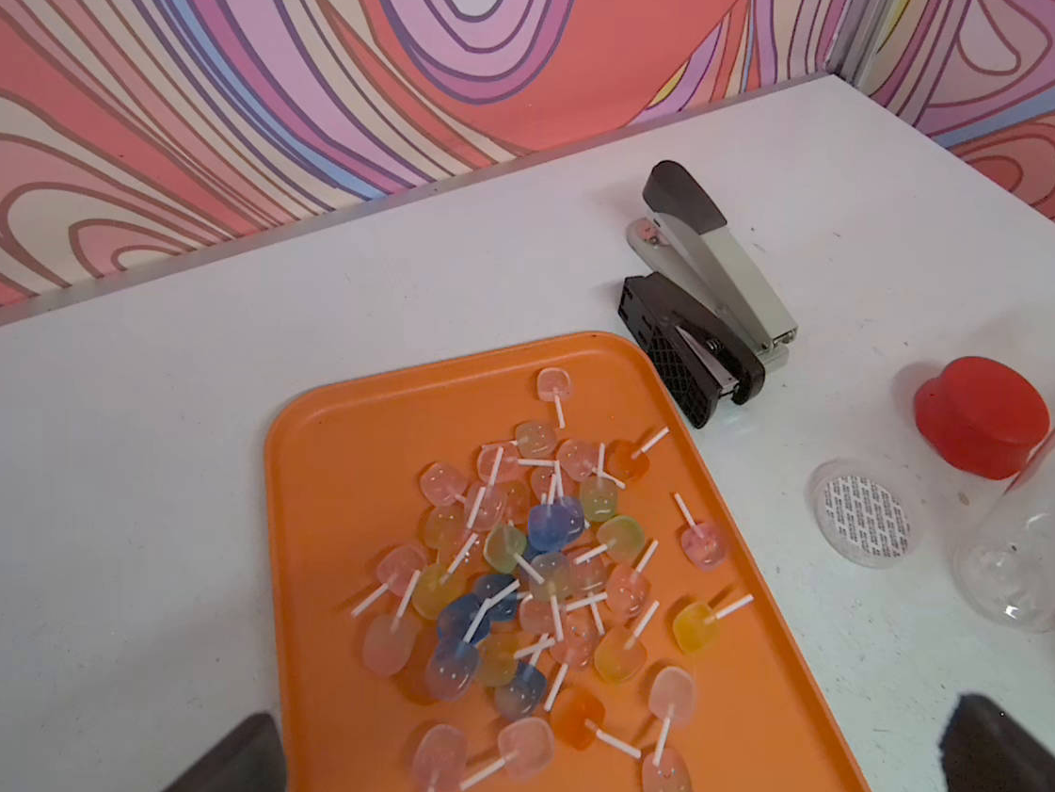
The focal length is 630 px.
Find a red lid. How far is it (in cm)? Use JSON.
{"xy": [983, 414], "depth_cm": 37.7}
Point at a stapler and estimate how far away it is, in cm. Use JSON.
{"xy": [707, 316], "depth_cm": 40.2}
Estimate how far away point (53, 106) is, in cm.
35.2
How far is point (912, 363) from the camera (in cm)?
43.9
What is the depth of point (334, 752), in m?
0.258
